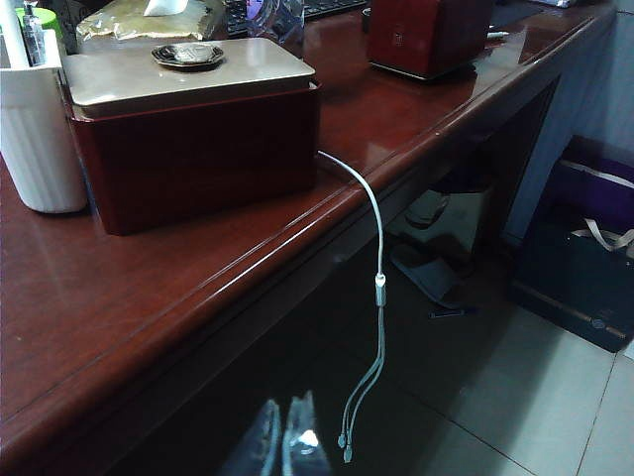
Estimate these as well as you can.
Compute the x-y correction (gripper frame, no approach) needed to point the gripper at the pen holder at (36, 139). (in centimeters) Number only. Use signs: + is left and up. 16.4, 2.6
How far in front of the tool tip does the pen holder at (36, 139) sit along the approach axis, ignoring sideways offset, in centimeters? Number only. 19.4
